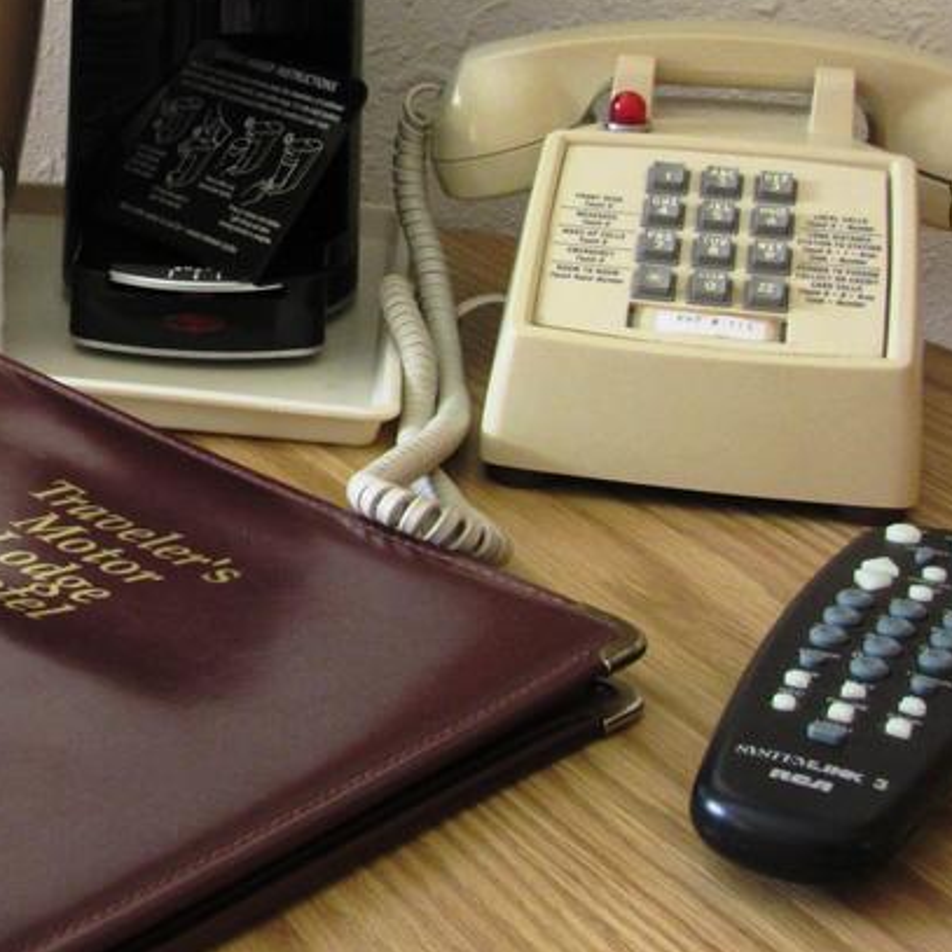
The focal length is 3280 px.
* **Distance (the coiled phone cord at (426, 377), the white plastic tray at (29, 337)) (meters):** 0.17
